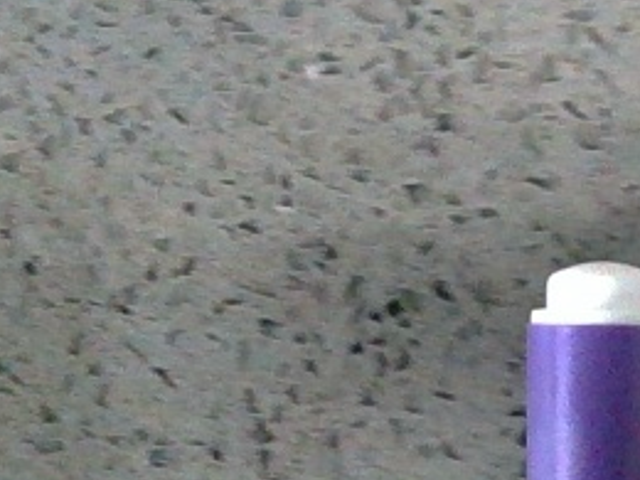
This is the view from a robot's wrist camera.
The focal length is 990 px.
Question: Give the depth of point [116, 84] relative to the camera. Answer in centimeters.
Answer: I'd estimate 12.1 cm.

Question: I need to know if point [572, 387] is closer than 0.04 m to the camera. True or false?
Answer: False.

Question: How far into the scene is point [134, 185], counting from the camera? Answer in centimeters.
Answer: It's 11.9 cm away.

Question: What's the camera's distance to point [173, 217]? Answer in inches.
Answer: Estimated at 4.6 in.

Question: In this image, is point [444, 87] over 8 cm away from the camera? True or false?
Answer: True.

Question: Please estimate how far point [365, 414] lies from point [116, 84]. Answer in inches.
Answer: Roughly 1.9 in in a straight line.

